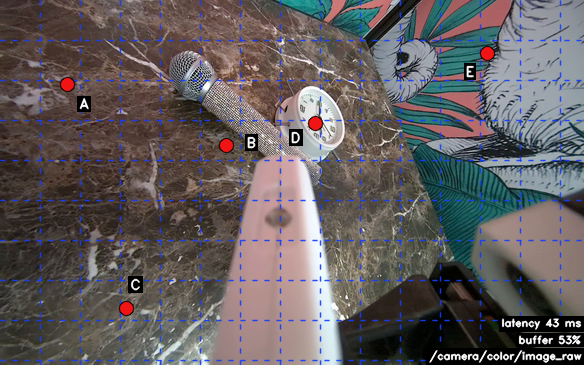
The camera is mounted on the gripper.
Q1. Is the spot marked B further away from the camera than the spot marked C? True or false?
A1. True.

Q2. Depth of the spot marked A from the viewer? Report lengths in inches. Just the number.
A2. 8.0

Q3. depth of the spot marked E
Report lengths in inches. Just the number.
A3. 19.5

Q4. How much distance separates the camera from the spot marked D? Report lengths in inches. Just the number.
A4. 12.9

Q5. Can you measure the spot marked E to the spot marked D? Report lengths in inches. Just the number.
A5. 20.1

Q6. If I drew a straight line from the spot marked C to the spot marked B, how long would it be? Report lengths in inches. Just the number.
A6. 7.4

